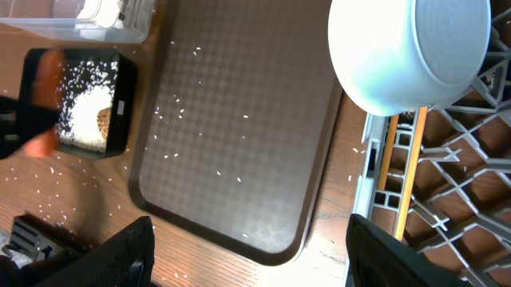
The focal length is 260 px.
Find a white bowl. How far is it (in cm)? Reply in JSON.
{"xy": [409, 44], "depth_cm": 15.1}
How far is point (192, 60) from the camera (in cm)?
40.2
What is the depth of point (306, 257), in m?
0.320
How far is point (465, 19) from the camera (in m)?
0.166
